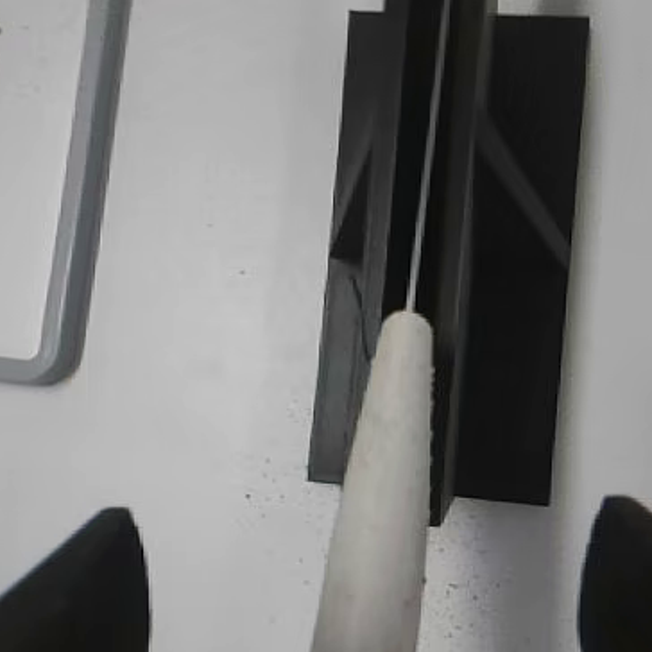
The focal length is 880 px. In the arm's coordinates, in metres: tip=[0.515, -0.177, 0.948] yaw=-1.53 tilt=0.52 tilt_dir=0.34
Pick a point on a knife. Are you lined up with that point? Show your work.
Knife: at (369, 586)
Spot straight below the gripper: (388, 555)
Gap right in the picture ≈ -0.003 m
Gap up in the picture ≈ -0.005 m
Picture right, in the arm's axes = (cos(yaw), sin(yaw)) = (cos(-1.53), sin(-1.53)) = (0.041, -0.999)
Picture up, in the arm's axes = (-sin(yaw), cos(yaw)) = (0.999, 0.041)
Move = gap right × picture right + gap up × picture up = -0.003 × (0.041, -0.999) + (-0.005) × (0.999, 0.041) = (-0.005, 0.003) m
New position = tip + move = (0.515, -0.177) + (-0.005, 0.003) = (0.510, -0.174) m
Distance to move = √((-0.005)² + 0.003²) = 0.006 m
Lined up (within 0.02 m)? 0.006 < 0.02, so yes
